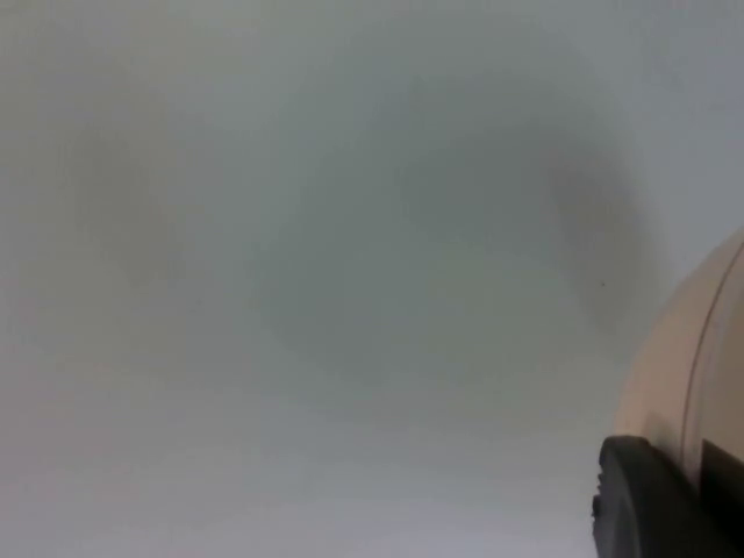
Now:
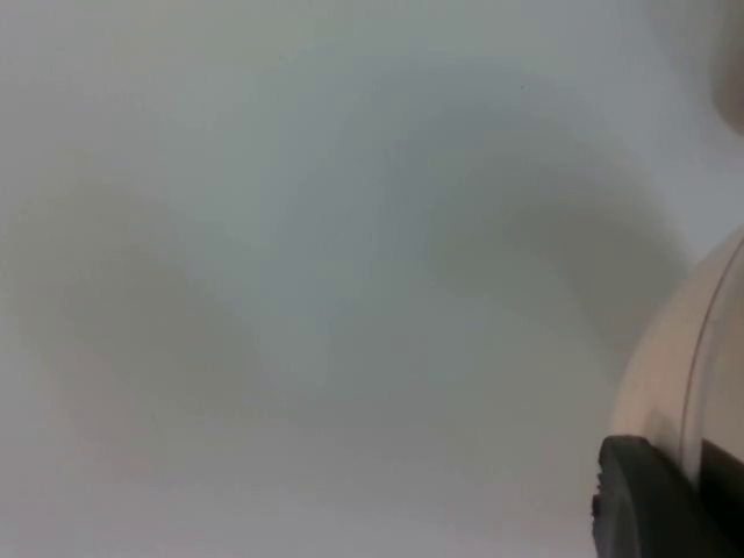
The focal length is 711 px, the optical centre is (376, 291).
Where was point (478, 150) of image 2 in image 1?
out of view
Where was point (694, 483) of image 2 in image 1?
on the gripper
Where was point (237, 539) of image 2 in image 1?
out of view
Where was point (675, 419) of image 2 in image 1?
moved
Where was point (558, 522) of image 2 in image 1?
out of view
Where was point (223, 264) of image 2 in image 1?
out of view
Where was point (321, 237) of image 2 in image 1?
out of view
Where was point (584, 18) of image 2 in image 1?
out of view
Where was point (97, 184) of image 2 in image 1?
out of view
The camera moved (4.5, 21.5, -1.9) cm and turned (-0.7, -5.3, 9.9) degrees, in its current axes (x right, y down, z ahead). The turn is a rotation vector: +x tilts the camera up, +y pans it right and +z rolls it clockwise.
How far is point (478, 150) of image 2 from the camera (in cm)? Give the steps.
In image 1: out of view, so can't triangulate
Depth by eye ≈ 26.3 cm
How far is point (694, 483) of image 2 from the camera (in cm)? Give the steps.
In image 1: it moves with the camera, so can't triangulate
Depth by eye ≈ 10.4 cm
